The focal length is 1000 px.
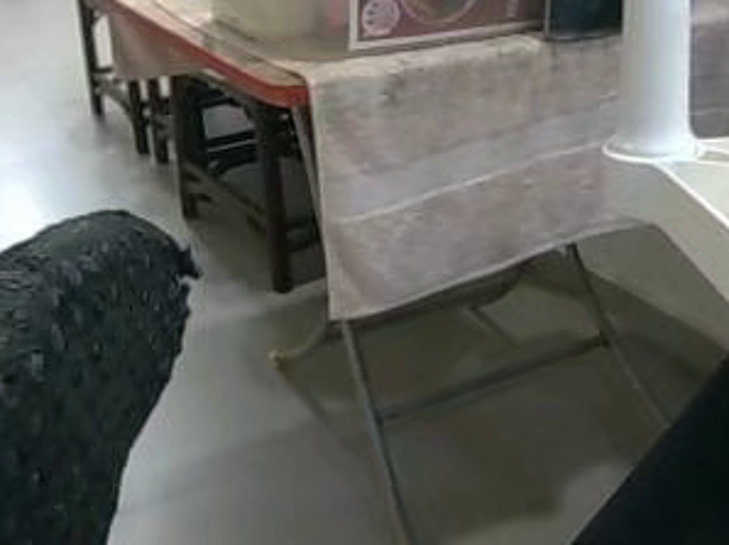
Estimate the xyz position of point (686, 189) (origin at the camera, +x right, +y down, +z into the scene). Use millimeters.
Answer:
(158, -41, 483)

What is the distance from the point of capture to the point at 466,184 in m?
0.898

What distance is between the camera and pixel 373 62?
0.833 metres

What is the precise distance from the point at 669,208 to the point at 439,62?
0.386 m

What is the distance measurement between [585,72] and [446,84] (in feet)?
0.501

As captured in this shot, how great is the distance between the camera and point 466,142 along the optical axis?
0.883 metres

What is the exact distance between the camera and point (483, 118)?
0.882 m

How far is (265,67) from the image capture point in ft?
2.804

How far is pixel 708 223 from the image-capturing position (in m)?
0.451

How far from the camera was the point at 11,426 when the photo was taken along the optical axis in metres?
0.070

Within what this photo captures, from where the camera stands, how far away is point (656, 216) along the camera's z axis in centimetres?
51.0

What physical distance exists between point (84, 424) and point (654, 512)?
0.413 m

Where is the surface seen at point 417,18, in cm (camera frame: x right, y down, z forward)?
(4.7, -22.3, 85.9)

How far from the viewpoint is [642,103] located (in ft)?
1.739

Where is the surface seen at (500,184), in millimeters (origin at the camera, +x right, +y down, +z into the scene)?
(126, -82, 915)

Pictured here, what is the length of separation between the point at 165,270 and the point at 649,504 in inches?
15.61
